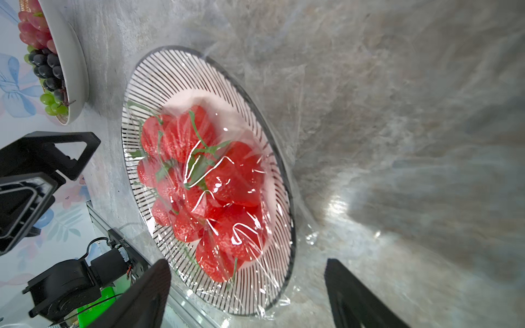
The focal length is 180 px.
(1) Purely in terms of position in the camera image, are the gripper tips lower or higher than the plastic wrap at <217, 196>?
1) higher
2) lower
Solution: 2
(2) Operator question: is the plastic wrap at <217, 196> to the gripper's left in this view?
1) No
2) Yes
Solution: 2
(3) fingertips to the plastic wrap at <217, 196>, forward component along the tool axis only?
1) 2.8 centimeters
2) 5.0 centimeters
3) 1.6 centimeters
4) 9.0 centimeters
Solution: 2
